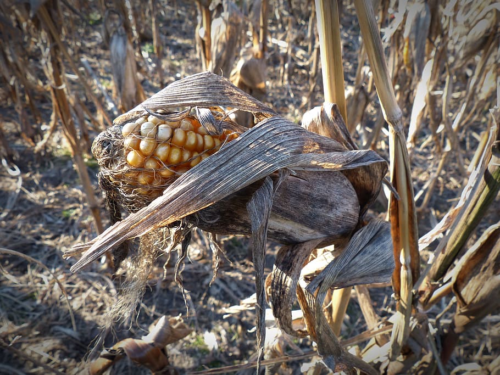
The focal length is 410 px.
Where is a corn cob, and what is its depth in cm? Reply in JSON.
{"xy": [166, 149], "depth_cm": 27.0}
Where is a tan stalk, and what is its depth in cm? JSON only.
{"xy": [68, 121], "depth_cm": 63.7}
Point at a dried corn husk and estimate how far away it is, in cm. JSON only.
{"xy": [234, 162], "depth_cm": 26.1}
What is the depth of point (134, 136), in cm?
27.2
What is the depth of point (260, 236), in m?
0.269
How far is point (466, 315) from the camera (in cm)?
41.9
